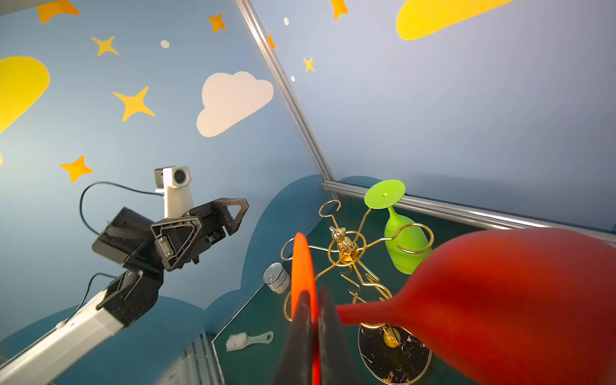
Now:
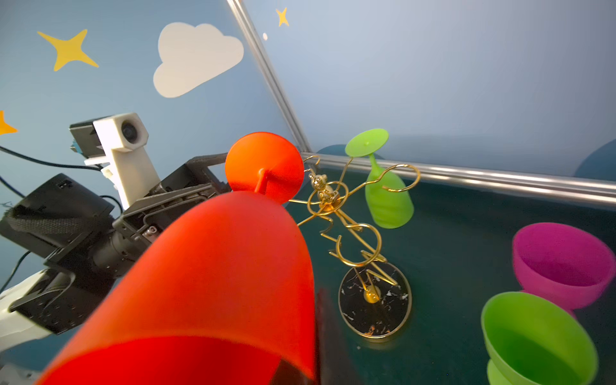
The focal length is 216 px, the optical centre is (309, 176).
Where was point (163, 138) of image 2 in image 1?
[201, 172]
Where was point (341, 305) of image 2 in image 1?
[361, 346]
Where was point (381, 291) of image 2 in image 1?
[401, 336]
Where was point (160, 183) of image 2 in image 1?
moved
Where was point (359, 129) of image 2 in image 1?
[380, 164]
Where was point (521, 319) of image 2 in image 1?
out of view
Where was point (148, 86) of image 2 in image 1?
[191, 128]
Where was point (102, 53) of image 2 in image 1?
[158, 104]
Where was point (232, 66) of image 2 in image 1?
[263, 106]
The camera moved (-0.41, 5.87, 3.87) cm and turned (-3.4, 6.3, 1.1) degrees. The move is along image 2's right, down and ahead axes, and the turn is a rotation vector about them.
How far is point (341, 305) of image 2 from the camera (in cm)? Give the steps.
Same point in image 1: (361, 346)
Lens distortion: small, but non-square pixels can throw off triangulation
Depth by eye ≈ 48.0 cm
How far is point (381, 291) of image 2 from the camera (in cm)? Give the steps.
Same point in image 1: (401, 336)
Lens distortion: small, but non-square pixels can throw off triangulation
Depth by eye ≈ 46.4 cm
